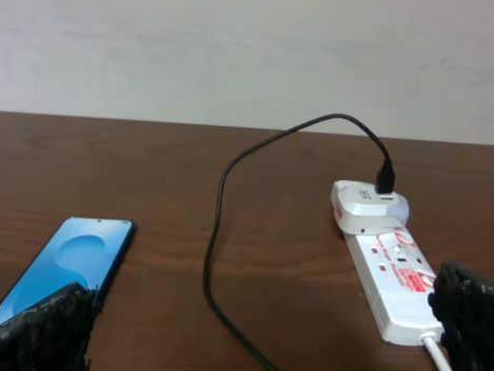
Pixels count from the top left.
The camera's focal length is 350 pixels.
How far to go forward till I'm level with the phone? Spell it out.
One hundred eighty-one millimetres.
Which way is the phone, left or right of the gripper jaws?
Left.
